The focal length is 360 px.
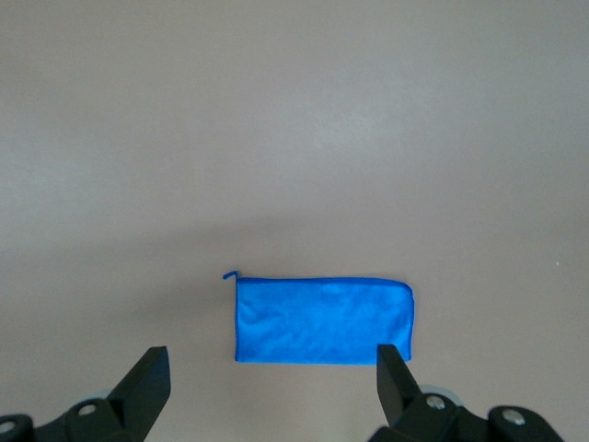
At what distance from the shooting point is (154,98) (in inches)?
21.76

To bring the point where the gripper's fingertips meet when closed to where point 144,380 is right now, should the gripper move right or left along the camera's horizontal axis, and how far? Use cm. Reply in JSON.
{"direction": "left", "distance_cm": 4.3}

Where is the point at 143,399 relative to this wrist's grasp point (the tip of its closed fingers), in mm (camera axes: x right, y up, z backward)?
(-43, -2, 41)

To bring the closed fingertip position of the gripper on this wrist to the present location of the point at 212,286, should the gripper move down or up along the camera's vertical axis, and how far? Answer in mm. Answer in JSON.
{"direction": "down", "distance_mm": 49}

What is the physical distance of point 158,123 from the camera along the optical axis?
1.833 feet

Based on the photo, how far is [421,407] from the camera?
0.10 meters

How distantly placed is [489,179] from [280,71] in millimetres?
374

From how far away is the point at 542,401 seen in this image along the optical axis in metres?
0.63

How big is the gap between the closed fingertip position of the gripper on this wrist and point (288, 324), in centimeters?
45.5

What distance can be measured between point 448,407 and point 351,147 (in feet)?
1.62

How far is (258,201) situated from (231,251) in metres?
0.10

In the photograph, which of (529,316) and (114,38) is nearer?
(114,38)

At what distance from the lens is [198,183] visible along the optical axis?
0.57 metres

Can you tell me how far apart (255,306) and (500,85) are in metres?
0.53

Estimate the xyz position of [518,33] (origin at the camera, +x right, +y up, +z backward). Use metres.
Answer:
(0.338, 0.288, -0.537)

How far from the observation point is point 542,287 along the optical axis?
1.961 ft

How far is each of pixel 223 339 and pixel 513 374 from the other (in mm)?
514

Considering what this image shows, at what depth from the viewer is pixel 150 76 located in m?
0.55

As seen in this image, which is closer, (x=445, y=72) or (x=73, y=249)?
(x=445, y=72)

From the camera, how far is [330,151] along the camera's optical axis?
0.56m

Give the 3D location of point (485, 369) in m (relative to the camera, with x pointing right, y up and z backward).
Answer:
(0.332, -0.259, -0.621)

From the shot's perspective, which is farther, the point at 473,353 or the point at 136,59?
the point at 473,353

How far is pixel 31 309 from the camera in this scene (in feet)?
1.99

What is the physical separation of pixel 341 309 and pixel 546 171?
0.40 m

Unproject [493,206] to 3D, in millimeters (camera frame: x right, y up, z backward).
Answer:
(321, 26, -578)
